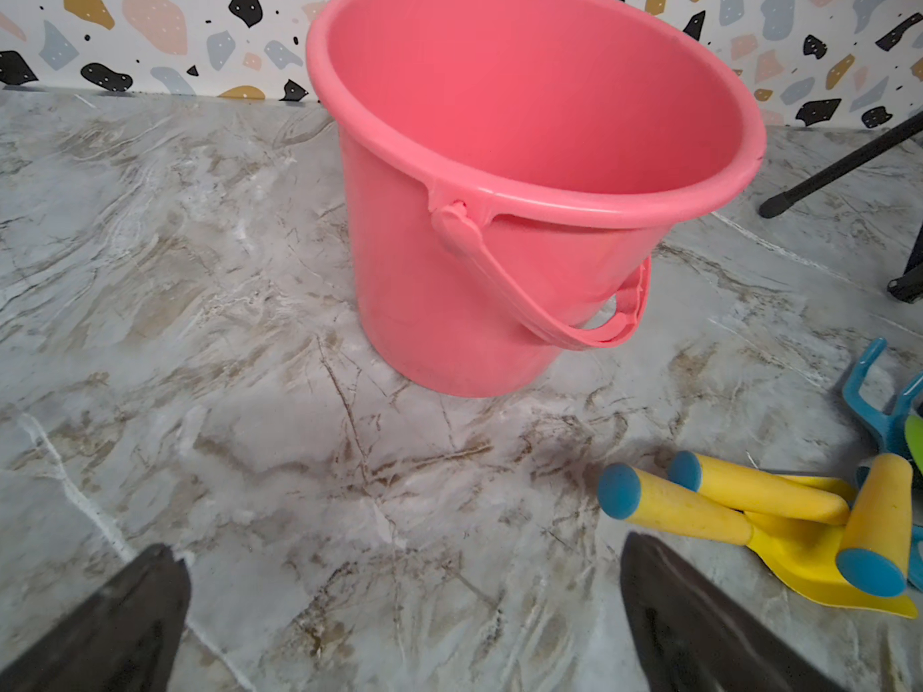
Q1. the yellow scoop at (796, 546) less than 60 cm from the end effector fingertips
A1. yes

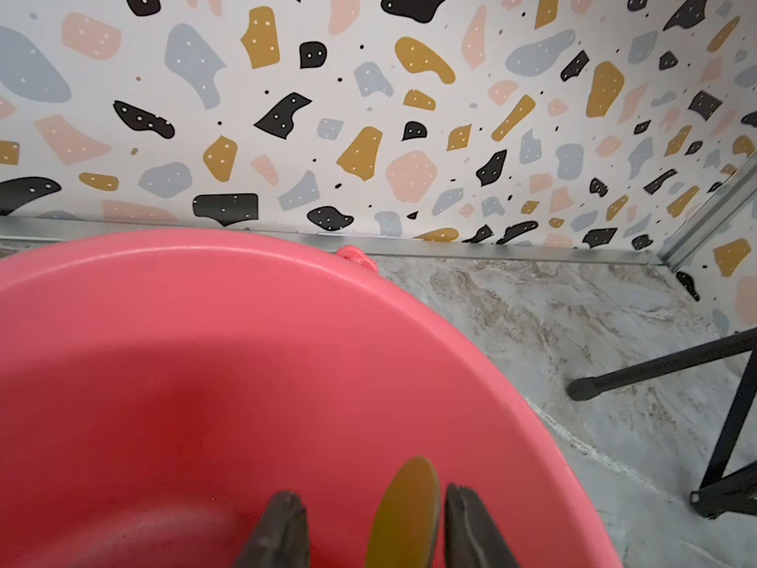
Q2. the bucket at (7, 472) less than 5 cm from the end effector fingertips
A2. no

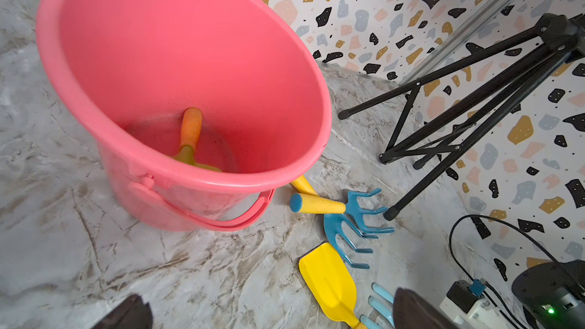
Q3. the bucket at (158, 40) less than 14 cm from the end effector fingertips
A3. no

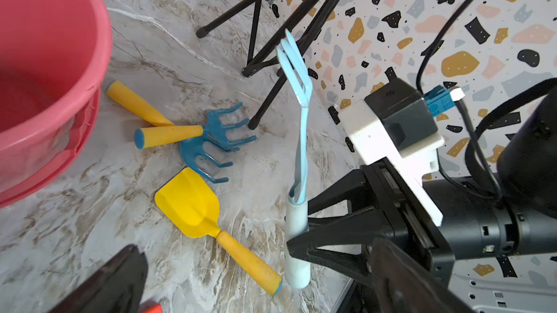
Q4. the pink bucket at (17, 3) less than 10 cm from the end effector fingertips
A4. no

